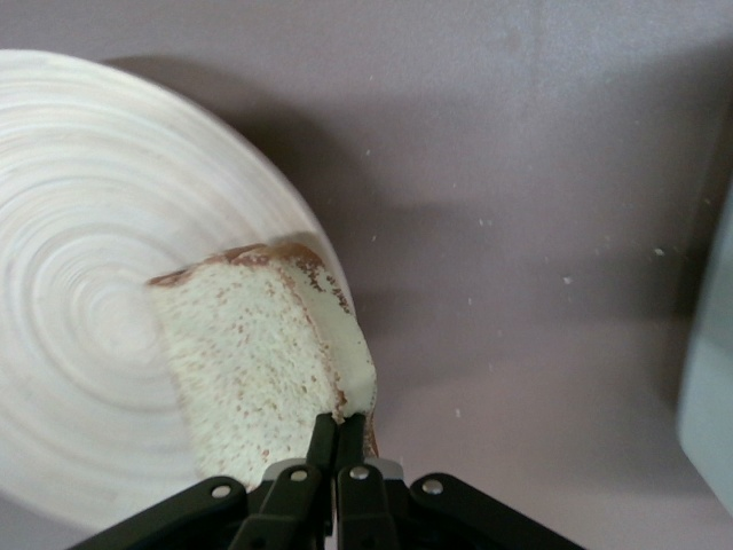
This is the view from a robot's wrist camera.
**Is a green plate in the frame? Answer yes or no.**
no

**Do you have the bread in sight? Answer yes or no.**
yes

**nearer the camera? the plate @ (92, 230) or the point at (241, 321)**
the point at (241, 321)

